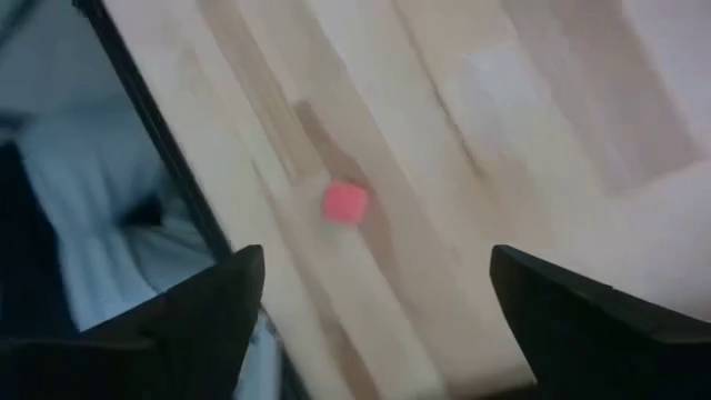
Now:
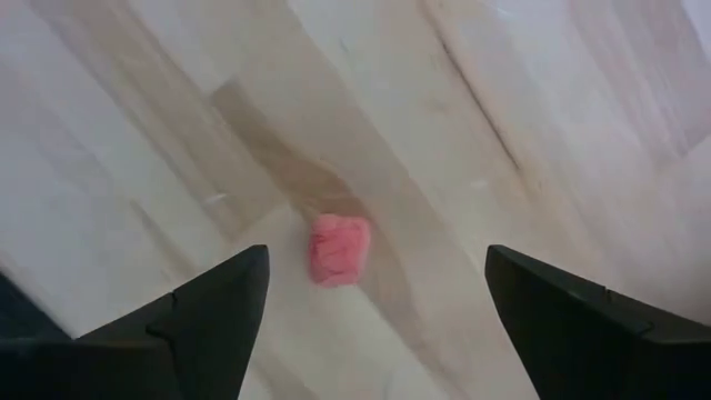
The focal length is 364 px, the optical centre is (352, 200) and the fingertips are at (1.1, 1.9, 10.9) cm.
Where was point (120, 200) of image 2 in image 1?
[244, 158]
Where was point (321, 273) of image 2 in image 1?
[335, 216]
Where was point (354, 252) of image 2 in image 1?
[356, 208]
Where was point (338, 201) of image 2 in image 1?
[354, 176]
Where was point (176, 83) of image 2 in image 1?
[277, 96]
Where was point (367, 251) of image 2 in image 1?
[364, 210]
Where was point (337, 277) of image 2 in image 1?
[344, 220]
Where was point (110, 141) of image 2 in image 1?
[244, 124]
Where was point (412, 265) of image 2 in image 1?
[396, 226]
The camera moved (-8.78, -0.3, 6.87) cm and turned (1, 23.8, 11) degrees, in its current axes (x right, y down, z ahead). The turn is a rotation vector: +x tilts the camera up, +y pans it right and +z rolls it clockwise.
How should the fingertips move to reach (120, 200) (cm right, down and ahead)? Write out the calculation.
Same point in image 1: (244, 158)
Lens distortion: small
Corrected for the turn = (244, 158) rotated by (-1, -23.8, -11) degrees = (37, 198)
Parallax in x = 37 - 120 = -83 px
Pixels from centre = 37 - 352 = -315 px
Depth = (focal length * move right - pixels from centre * move ahead) / parallax = (364 * (-8.78) - (-315) * 6.87) / (-83) = (-3195.92 - (-2164.05)) / (-83) = -1031.87 / (-83) = 12.4 cm
Right of the camera = (x - centre x) * depth / focal length = (120 - 352) * 12.4 / 364 = -7.9 cm
Down from the camera = (y - centre y) * depth / focal length = (200 - 200) * 12.4 / 364 = 0.0 cm
Offset = (right, down, depth) - fingertips = (-7.9, 0.0, 12.4) - (1.1, 1.9, 10.9) = (-9.0, -1.9, 1.5) cm
Would the fingertips close on that exact spot? no
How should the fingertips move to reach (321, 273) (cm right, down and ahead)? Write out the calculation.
Same point in image 1: (335, 216)
Lens distortion: small
Corrected for the turn = (335, 216) rotated by (-1, -23.8, -11) degrees = (176, 244)
Parallax in x = 176 - 321 = -145 px
Pixels from centre = 176 - 352 = -176 px
Depth = (focal length * move right - pixels from centre * move ahead) / parallax = (364 * (-8.78) - (-176) * 6.87) / (-145) = (-3195.92 - (-1209.12)) / (-145) = -1986.8 / (-145) = 13.7 cm
Right of the camera = (x - centre x) * depth / focal length = (321 - 352) * 13.7 / 364 = -1.2 cm
Down from the camera = (y - centre y) * depth / focal length = (273 - 200) * 13.7 / 364 = 2.7 cm
Offset = (right, down, depth) - fingertips = (-1.2, 2.7, 13.7) - (1.1, 1.9, 10.9) = (-2.3, 0.8, 2.8) cm
Would the fingertips close on that exact spot? no
